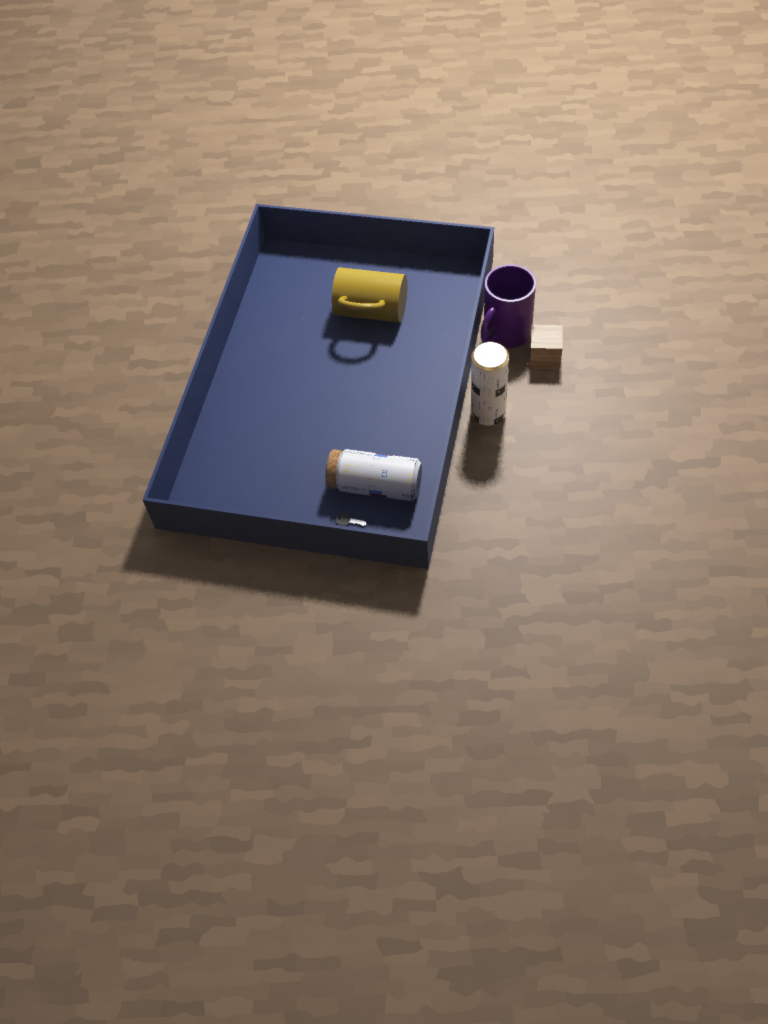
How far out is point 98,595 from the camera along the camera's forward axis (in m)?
1.52

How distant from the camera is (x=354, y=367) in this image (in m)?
1.71

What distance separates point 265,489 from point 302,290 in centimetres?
39.8

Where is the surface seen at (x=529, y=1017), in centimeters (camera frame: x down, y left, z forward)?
(55.4, -15.9, 119.5)

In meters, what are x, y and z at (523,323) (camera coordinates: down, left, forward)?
(-0.289, -0.214, 1.676)

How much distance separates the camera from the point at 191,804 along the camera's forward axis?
134.7 centimetres

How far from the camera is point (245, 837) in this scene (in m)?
1.32

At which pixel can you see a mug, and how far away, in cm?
(369, 294), 170.2 cm

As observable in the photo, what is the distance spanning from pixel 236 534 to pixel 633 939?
0.73 metres

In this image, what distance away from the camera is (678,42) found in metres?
2.11

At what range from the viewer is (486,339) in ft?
5.47

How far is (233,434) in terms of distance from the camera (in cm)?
165.2

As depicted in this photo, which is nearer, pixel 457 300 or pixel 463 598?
pixel 463 598

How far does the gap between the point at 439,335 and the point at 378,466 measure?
313 mm

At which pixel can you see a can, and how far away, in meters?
[489, 383], 1.548 meters

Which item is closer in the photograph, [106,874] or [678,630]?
[106,874]

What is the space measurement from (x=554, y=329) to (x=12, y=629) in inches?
35.58

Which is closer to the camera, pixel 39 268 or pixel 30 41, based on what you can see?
pixel 39 268

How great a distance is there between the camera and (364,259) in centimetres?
183.7
